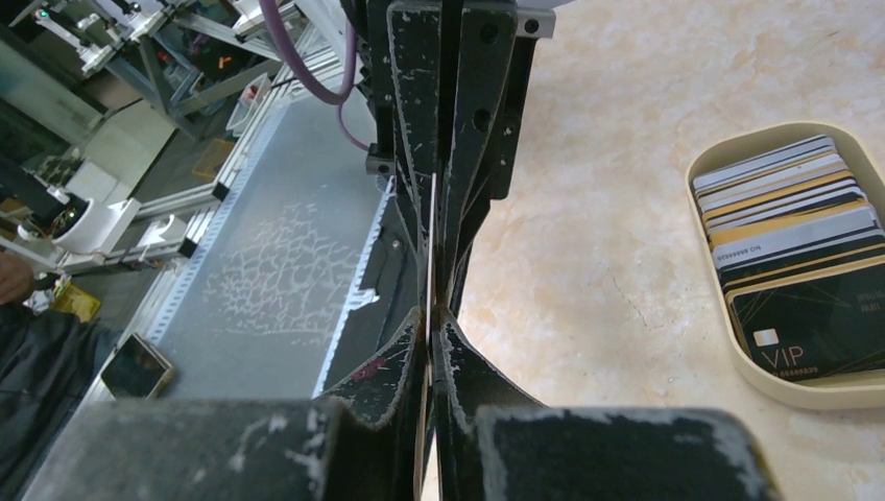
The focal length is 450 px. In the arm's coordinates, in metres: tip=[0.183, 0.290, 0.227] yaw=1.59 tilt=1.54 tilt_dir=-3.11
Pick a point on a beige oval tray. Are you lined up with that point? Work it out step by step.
Beige oval tray: pixel (835, 397)
Where the gripper would land if lowered straight down: (581, 461)
Gap right in the picture ≈ 0.140 m
Gap up in the picture ≈ 0.005 m
Picture right, in the arm's axes = (cos(yaw), sin(yaw)) = (cos(1.59), sin(1.59)) = (-0.019, 1.000)
Picture up, in the arm's axes = (-sin(yaw), cos(yaw)) = (-1.000, -0.019)
Move = gap right × picture right + gap up × picture up = 0.140 × (-0.019, 1.000) + 0.005 × (-1.000, -0.019) = (-0.008, 0.140) m
New position = tip + move = (0.183, 0.290) + (-0.008, 0.140) = (0.175, 0.430) m
Distance to move = √((-0.008)² + 0.140²) = 0.140 m
Lined up (within 0.02 m)? 0.140 ≥ 0.02, so no
